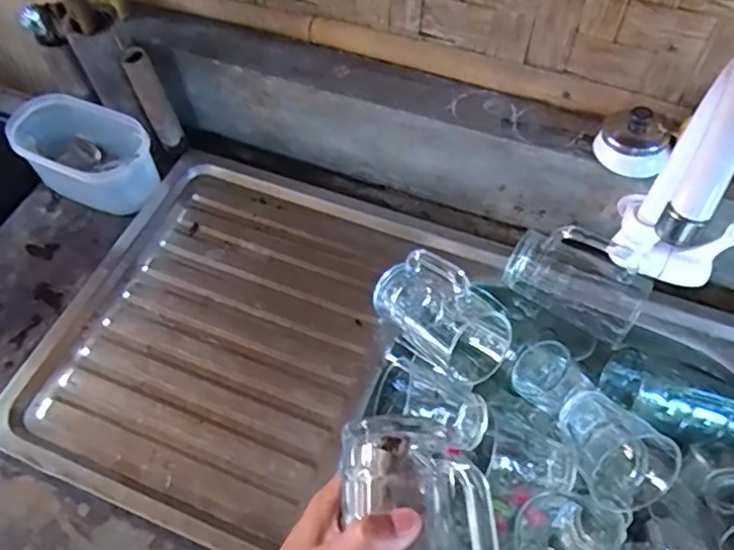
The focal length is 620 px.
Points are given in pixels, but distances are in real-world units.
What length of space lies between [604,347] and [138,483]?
47.7cm

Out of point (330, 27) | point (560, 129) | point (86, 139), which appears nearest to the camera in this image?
point (560, 129)

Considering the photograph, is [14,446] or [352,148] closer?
[14,446]

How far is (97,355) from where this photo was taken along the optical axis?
25.59 inches

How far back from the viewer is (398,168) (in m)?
0.722

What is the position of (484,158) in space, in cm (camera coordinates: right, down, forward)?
(12.6, -12.5, 66.1)

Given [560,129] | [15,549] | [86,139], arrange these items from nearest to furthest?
[15,549] → [560,129] → [86,139]

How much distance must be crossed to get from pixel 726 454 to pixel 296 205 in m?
0.533

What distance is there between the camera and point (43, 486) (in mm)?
574

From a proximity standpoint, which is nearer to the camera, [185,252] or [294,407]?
[294,407]

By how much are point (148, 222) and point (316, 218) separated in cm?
20.1

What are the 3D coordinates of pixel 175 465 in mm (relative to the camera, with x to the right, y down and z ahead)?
(-182, 181, 586)

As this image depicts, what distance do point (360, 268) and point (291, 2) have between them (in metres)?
0.317

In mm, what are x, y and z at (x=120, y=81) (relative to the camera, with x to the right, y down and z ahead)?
(-279, -219, 698)

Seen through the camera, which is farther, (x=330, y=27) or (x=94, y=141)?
(x=94, y=141)

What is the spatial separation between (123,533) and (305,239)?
36.0 centimetres

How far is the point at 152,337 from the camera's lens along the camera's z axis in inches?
25.77

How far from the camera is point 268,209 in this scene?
754 millimetres

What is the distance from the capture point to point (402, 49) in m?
0.694

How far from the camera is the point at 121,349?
2.141 ft

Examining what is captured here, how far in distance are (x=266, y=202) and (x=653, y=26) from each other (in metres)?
0.455

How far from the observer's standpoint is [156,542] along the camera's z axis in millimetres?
542

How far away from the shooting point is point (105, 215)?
2.464 ft
